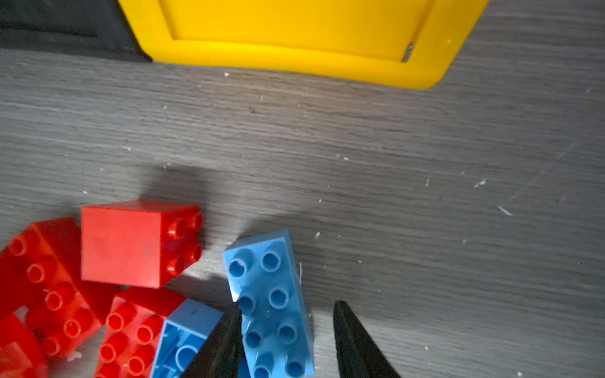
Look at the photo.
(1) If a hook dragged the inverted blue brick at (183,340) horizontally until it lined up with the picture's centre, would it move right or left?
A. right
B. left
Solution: A. right
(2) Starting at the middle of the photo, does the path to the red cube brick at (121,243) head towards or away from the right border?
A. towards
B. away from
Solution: B. away from
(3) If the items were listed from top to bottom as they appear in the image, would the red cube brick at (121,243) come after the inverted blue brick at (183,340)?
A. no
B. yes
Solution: A. no
